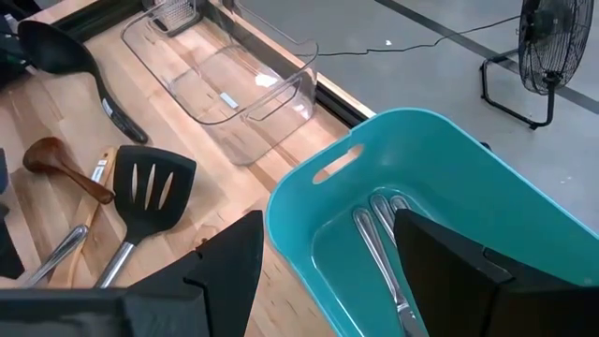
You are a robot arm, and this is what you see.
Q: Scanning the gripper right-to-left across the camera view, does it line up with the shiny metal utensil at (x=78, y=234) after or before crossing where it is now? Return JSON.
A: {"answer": "after"}
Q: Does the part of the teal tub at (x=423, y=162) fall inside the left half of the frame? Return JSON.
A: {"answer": "no"}
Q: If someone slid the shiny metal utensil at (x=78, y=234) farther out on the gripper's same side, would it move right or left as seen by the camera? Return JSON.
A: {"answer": "left"}
